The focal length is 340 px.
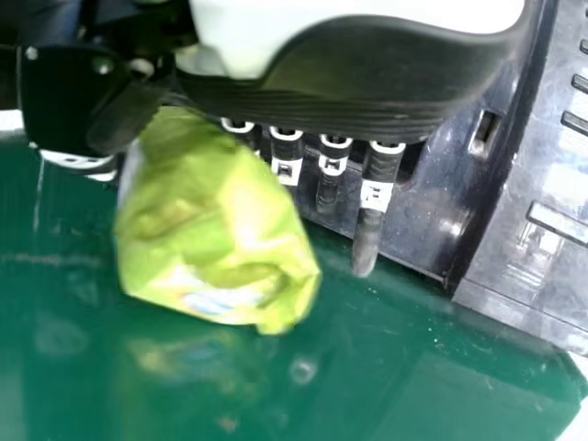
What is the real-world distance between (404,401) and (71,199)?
15.3cm

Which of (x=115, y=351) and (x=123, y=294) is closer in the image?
(x=115, y=351)

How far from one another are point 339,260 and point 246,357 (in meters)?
0.102

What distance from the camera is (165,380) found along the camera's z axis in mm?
67

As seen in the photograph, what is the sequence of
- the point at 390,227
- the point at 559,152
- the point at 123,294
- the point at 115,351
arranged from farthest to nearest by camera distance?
the point at 390,227
the point at 559,152
the point at 123,294
the point at 115,351

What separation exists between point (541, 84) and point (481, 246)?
8.0cm

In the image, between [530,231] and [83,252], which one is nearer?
[83,252]

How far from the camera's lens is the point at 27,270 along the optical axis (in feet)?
0.250

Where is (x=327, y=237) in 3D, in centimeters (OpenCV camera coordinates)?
(1.3, 2.4, 20.9)

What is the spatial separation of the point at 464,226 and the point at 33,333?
191mm

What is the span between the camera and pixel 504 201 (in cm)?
13.4

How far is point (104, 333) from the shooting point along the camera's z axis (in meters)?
0.072

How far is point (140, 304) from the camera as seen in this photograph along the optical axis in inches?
3.50

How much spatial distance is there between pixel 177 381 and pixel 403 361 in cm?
7.8

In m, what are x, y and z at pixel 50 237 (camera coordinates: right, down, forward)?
(-0.090, 0.014, 0.096)

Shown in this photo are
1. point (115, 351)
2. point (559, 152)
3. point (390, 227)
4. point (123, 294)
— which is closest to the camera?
point (115, 351)

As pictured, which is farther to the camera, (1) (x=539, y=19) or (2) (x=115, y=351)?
(1) (x=539, y=19)

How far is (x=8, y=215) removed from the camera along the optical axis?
9.3 centimetres

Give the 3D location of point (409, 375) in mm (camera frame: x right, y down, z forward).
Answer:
(35, 60, 102)

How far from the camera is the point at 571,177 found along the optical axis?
121 mm

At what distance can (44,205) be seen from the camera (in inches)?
4.41

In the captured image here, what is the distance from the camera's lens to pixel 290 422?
6.9cm

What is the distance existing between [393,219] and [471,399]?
109mm
